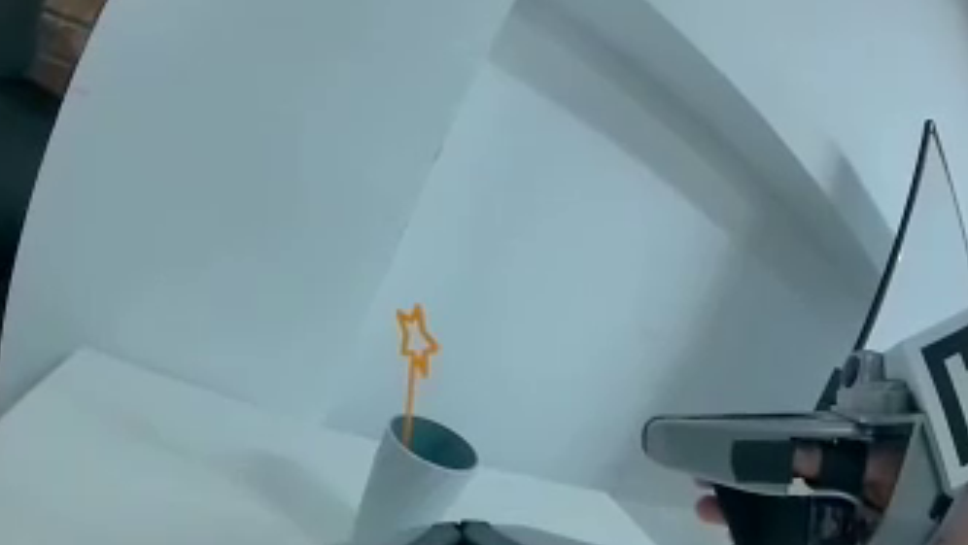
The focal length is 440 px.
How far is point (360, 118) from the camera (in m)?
0.443
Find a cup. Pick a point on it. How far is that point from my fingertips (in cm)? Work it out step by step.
Where the fingertips would meet: pixel (476, 514), depth: about 11.0 cm
Cup: pixel (415, 488), depth: about 30.8 cm
Forward = object depth - fingertip depth = 30.8 - 11.0 = 19.8 cm
Right of the fingertips: about -3.0 cm
Down from the fingertips: about 7.5 cm
Straight-line distance = sqrt(forward^2 + right^2 + down^2) = sqrt(19.8^2 + (-3.0)^2 + 7.5^2) = 21.4 cm
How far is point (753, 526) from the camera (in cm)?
19.7
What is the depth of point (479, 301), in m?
0.726
